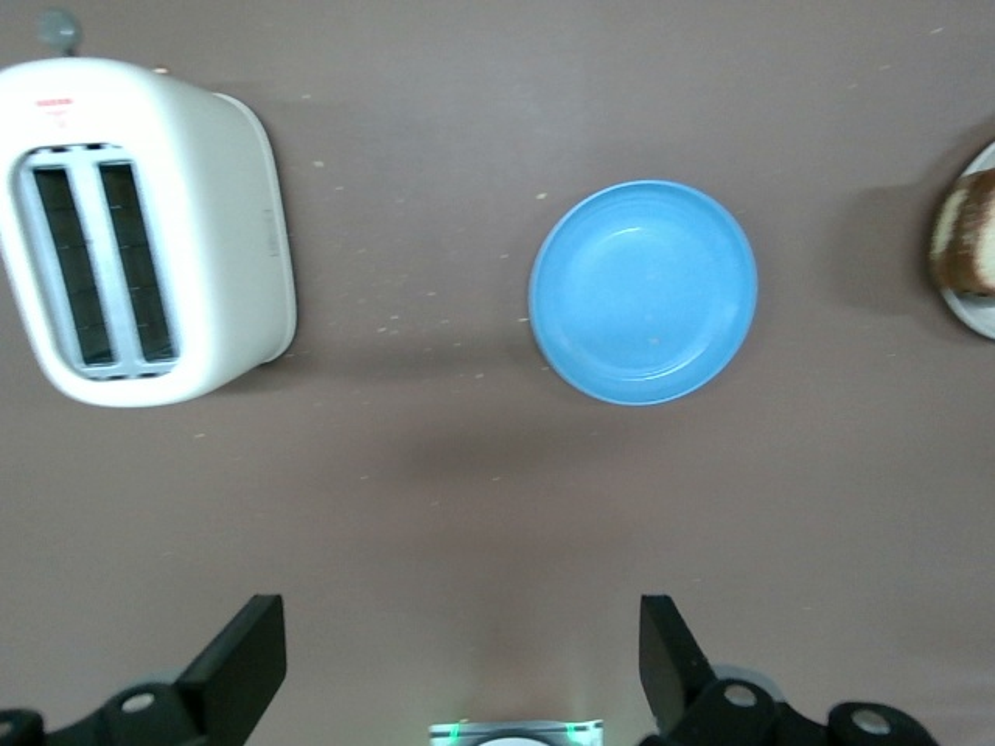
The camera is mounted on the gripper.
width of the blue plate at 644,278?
Just about 0.200 meters.

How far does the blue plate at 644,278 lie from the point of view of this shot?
I'd estimate 0.544 meters.

